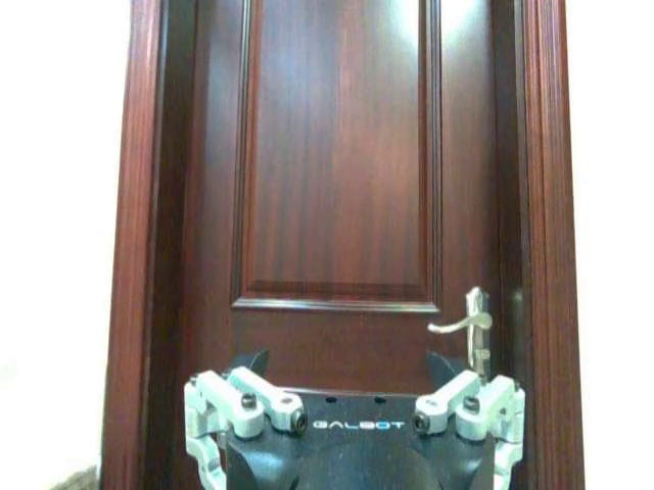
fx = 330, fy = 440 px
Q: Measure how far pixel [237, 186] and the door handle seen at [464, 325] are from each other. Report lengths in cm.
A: 52.1 centimetres
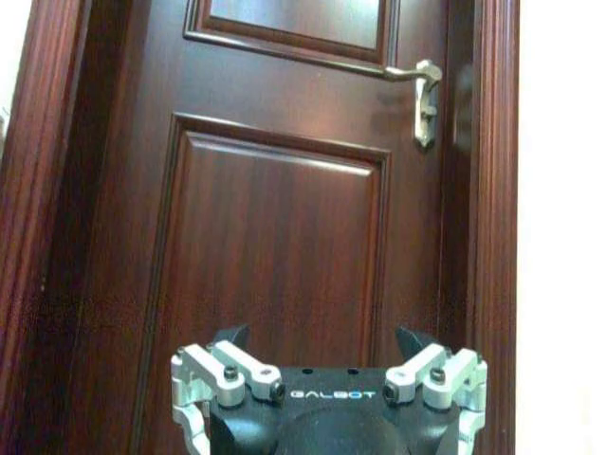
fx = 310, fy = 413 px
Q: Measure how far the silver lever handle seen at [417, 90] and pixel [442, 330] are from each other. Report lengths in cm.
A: 37.8 centimetres
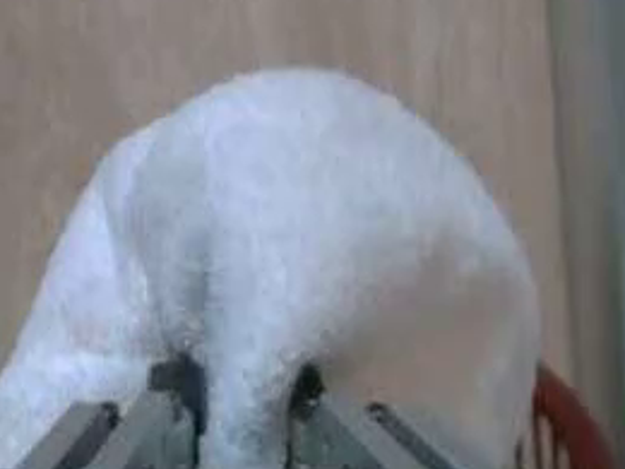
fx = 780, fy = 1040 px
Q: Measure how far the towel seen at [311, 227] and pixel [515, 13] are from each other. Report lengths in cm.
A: 31.0 centimetres
